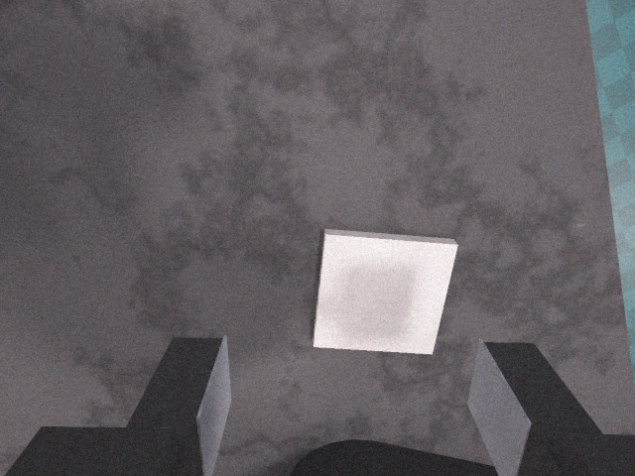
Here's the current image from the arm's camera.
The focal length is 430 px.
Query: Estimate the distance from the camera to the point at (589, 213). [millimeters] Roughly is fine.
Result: about 155 millimeters
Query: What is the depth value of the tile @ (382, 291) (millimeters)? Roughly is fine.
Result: about 158 millimeters
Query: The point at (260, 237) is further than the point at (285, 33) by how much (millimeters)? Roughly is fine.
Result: about 25 millimeters
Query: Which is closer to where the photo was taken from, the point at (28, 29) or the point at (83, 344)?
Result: the point at (28, 29)
